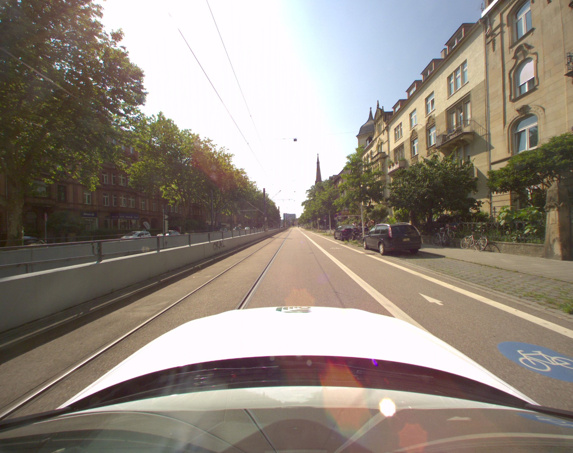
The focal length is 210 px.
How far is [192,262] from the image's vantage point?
8599 mm

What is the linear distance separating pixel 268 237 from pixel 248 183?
1870 inches

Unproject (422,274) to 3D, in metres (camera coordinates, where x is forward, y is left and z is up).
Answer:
(6.47, -3.99, -1.46)

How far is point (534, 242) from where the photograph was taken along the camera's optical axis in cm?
811

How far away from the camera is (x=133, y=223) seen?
1699 inches

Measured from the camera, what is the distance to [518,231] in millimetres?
8542

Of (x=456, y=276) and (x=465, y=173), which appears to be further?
(x=465, y=173)

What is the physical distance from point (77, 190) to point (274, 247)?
115 feet

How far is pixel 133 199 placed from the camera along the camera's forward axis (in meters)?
41.2

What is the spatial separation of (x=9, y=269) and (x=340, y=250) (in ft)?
50.8

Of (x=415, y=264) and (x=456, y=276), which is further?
(x=415, y=264)

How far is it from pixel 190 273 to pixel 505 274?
9425 mm

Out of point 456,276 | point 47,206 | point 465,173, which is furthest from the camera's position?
point 47,206

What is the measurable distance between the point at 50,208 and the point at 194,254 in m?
32.4

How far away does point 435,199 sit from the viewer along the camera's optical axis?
1275 centimetres

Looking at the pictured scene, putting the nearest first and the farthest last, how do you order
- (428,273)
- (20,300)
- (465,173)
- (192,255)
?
(20,300)
(428,273)
(192,255)
(465,173)

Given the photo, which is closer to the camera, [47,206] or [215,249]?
[215,249]

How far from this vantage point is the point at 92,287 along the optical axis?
429 centimetres

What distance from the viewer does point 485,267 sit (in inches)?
273

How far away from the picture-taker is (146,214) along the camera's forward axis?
1827 inches

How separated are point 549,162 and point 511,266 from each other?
7.61m

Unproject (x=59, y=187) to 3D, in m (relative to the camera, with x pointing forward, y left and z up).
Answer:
(31.23, 33.70, 5.43)

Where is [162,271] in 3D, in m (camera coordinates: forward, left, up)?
(6.65, 3.96, -1.41)
